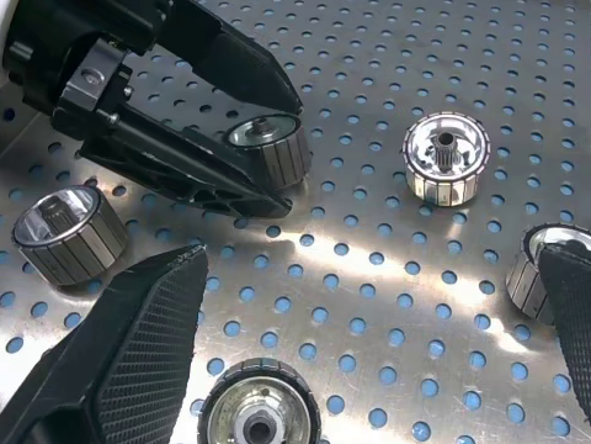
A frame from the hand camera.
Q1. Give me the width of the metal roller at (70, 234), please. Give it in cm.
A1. 3.6 cm

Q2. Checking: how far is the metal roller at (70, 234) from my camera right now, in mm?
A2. 182 mm

